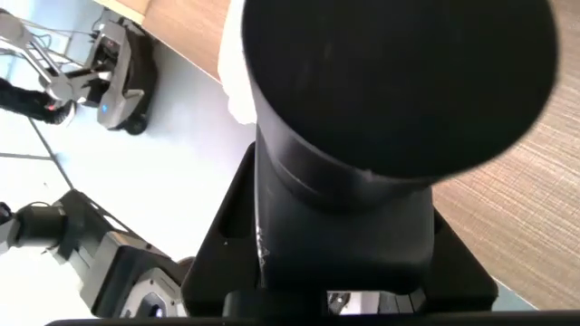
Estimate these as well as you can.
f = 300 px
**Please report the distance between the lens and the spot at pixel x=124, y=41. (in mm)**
1617 mm

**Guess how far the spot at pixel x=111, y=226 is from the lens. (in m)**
0.583 m

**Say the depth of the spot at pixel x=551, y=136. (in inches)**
11.9 in

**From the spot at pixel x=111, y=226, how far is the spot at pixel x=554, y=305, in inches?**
26.8 in

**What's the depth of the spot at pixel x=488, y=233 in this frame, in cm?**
32.2 cm

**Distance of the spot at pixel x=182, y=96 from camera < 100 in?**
Yep

